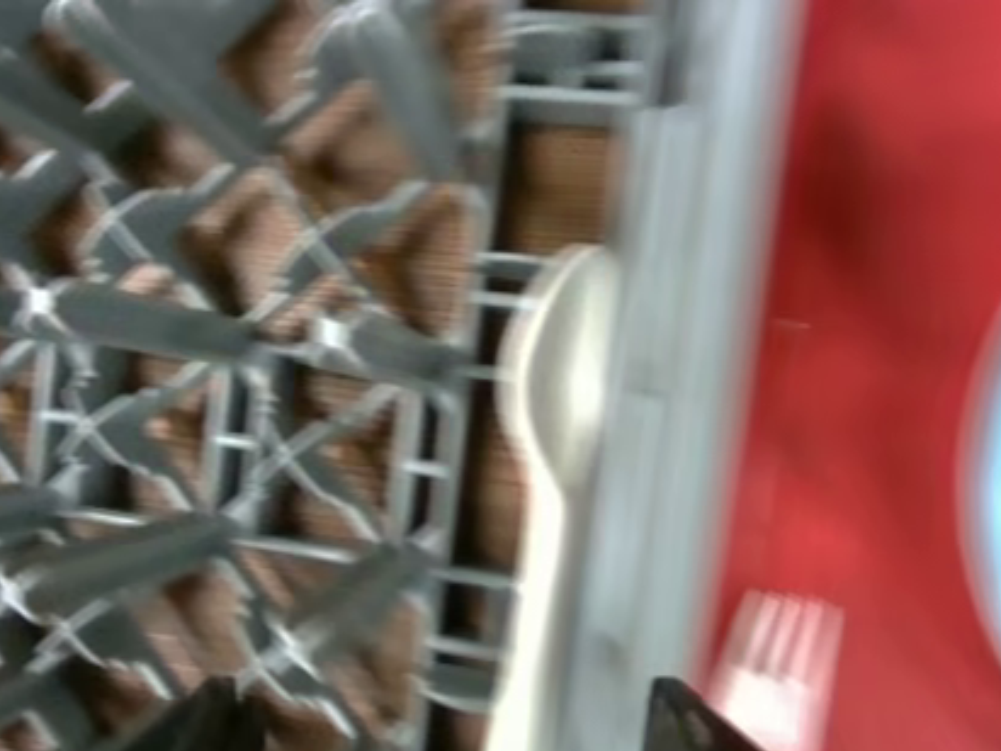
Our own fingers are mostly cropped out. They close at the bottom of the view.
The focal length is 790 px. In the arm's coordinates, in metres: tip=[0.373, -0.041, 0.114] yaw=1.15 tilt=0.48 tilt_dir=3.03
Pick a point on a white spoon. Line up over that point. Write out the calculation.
White spoon: pixel (560, 341)
Spot straight below the gripper: (511, 573)
Offset right in the image ≈ 0.012 m
Offset up in the image ≈ 0.056 m
Image right, in the arm's axes = (cos(yaw), sin(yaw)) = (cos(1.15), sin(1.15)) = (0.408, 0.913)
Image up, in the arm's axes = (-sin(yaw), cos(yaw)) = (-0.913, 0.408)
Move = offset right × image right + offset up × image up = 0.012 × (0.408, 0.913) + 0.056 × (-0.913, 0.408) = (-0.046, 0.034) m
New position = tip + move = (0.373, -0.041) + (-0.046, 0.034) = (0.327, -0.007) m
Length of the move = √((-0.046)² + 0.034²) = 0.057 m
Lined up before the move (within 0.02 m)? 0.057 ≥ 0.02, so no
